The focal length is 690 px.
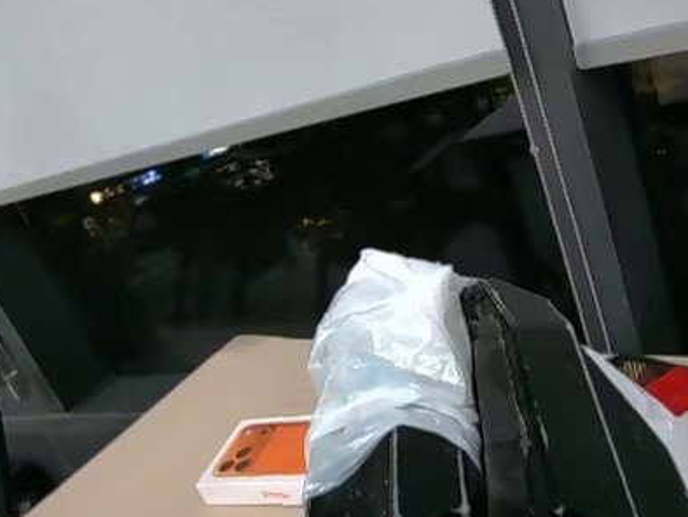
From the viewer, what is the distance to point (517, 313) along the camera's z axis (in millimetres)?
84

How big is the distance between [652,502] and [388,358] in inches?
1.23

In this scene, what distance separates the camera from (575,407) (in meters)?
0.067

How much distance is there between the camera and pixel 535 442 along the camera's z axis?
0.063 meters

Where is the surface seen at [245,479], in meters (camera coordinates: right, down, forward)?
(-0.087, 0.195, 0.624)

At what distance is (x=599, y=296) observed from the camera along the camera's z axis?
79.5cm

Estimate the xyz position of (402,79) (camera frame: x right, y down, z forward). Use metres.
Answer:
(0.067, -0.206, 0.779)

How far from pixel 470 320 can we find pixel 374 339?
0.013 meters

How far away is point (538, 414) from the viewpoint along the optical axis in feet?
0.214

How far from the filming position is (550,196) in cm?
75.9

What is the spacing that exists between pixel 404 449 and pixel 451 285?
3.7 cm

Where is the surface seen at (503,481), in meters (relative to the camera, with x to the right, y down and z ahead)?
(0.015, 0.020, 0.063)

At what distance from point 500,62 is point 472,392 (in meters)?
0.689

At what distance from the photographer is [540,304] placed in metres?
0.088

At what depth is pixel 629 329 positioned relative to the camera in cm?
79.7

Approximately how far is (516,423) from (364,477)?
0.051ft

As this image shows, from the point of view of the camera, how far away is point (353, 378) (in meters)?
0.078
